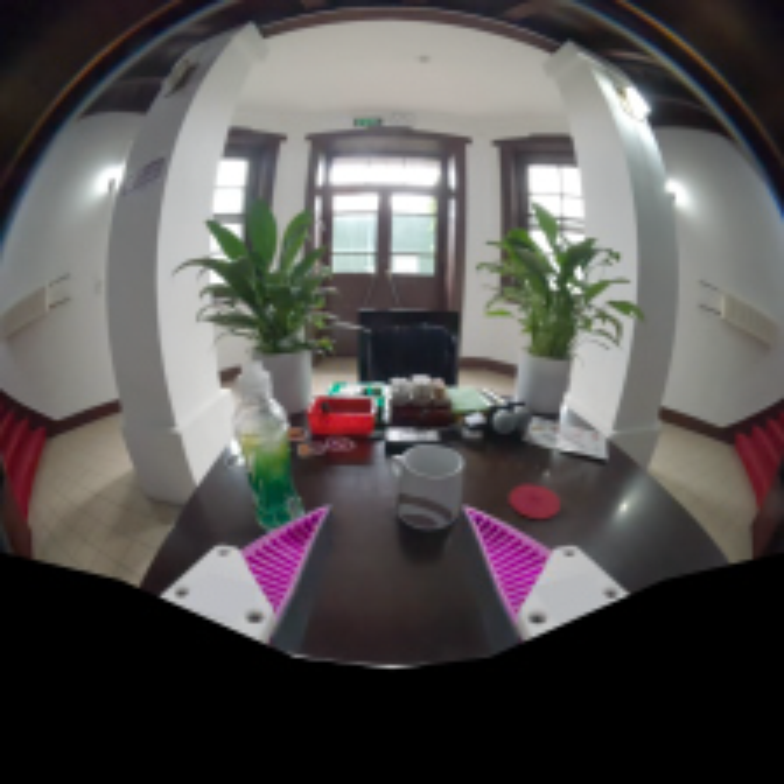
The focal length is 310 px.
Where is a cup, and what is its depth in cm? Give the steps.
Pixel: (428, 484)
Edge pixels: (400, 488), (460, 488)
Apparent size = 460 − 400 = 60 px
True size ≈ 7.8 cm
Distance = focal length × true size / apparent size = 310 × 7.8 / 60 = 40.3 cm
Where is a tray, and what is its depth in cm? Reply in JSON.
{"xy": [341, 421], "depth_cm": 62.4}
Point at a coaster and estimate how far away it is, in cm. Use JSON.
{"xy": [537, 505], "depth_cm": 42.2}
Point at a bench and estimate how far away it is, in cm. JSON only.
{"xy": [386, 579], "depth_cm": 30.9}
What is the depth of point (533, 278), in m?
0.65
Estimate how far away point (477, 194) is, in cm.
295.7
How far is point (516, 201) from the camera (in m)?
2.91
